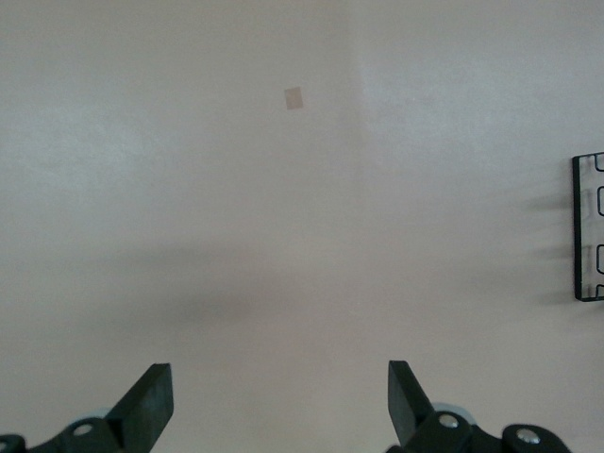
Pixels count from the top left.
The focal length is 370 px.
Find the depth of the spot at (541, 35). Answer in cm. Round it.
About 52 centimeters

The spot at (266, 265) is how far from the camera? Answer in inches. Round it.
About 23 inches

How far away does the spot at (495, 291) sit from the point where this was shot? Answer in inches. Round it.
About 23 inches

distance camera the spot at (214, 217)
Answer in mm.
About 567 millimeters

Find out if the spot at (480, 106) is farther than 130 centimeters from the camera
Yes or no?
No

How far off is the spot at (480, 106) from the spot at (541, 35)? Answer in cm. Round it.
About 13 centimeters

